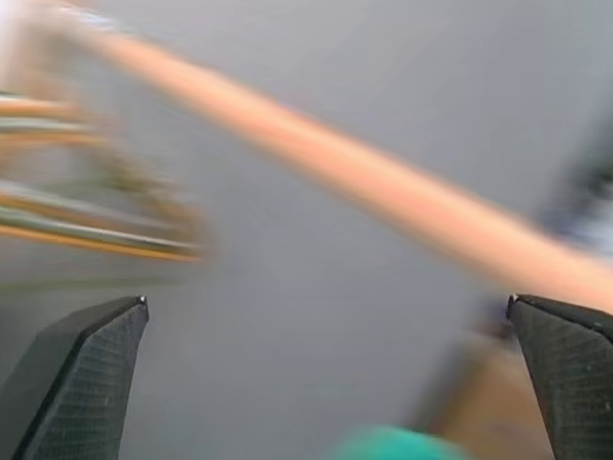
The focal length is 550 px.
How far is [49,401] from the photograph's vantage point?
62 mm

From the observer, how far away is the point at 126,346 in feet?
0.302

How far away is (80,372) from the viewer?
0.071 metres

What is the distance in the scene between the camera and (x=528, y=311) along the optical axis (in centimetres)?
10.2

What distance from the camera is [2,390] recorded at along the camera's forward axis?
0.209 ft

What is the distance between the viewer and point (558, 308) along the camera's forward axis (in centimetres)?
9.3

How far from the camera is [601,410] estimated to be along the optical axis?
0.077 metres

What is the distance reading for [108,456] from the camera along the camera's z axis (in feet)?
0.264
